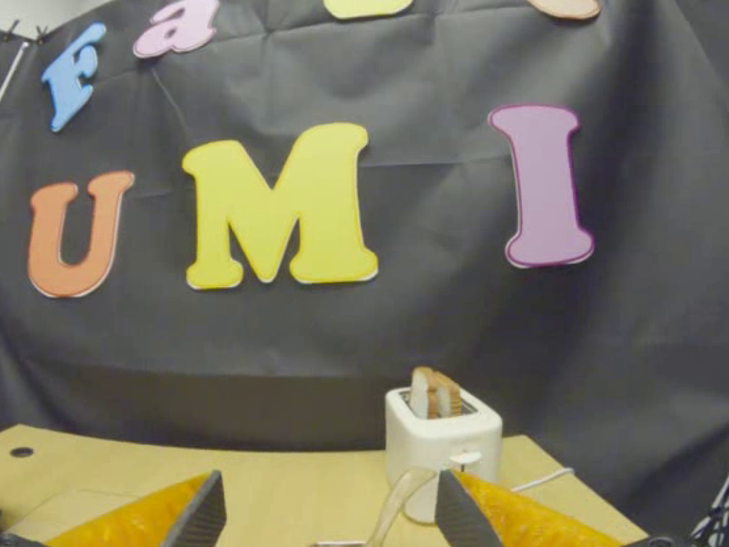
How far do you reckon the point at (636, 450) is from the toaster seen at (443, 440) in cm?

46.0 cm.

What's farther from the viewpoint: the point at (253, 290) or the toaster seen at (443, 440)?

The point at (253, 290).

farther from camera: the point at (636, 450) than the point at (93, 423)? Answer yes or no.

No.

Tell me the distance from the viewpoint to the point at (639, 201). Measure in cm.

64.1 cm.

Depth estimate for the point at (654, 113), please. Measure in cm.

62.6 cm.

